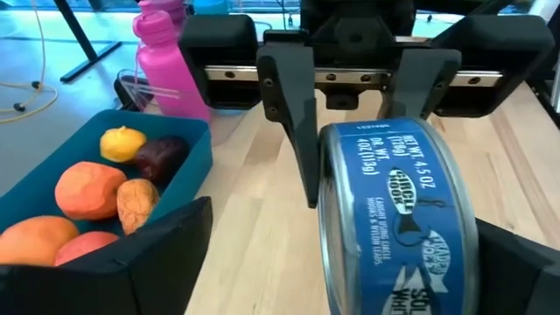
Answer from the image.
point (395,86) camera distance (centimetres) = 14
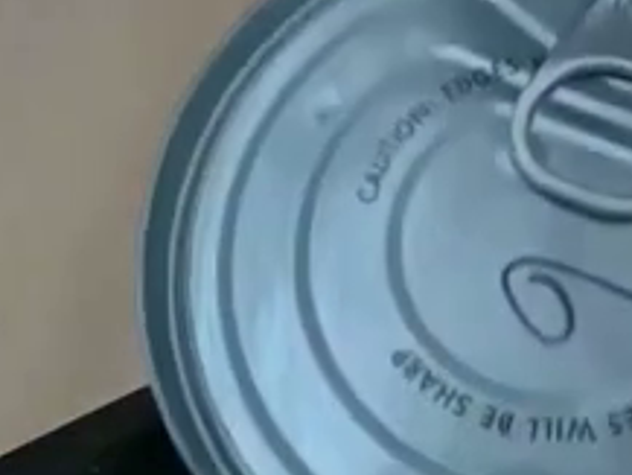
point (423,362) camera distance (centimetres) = 8
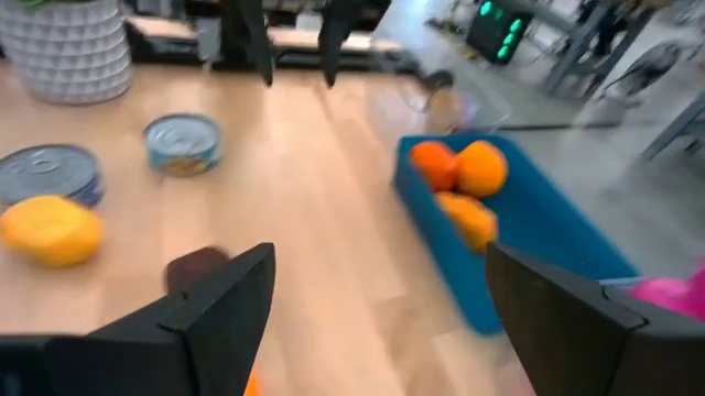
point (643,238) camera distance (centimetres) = 192
